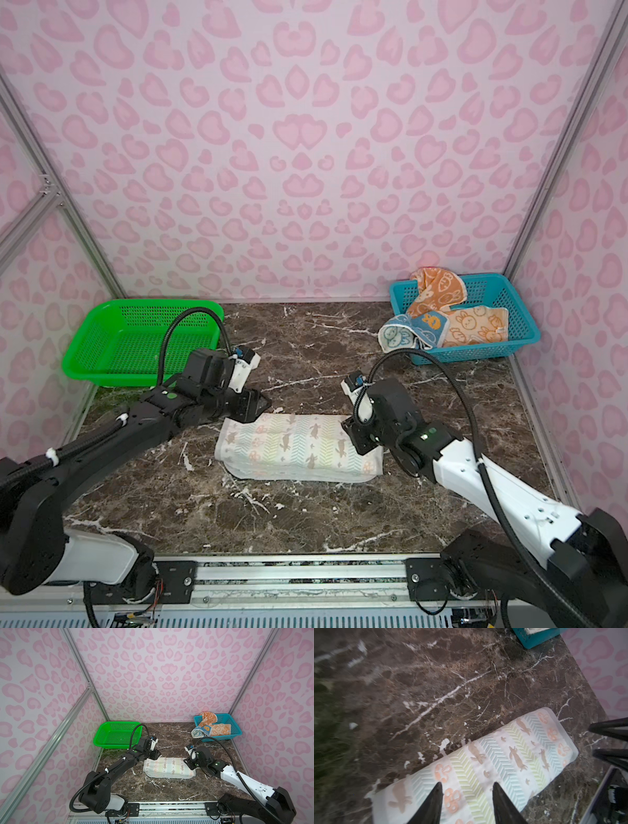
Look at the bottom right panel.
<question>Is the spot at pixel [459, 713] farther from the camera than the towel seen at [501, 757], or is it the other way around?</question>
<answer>The spot at pixel [459, 713]</answer>
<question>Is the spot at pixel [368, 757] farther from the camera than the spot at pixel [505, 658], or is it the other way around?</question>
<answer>The spot at pixel [505, 658]</answer>
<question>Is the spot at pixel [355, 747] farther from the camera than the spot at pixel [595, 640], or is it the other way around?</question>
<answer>The spot at pixel [595, 640]</answer>
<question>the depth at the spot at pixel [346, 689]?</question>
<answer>Approx. 0.18 m</answer>
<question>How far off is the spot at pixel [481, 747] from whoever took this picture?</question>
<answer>Approx. 0.21 m</answer>
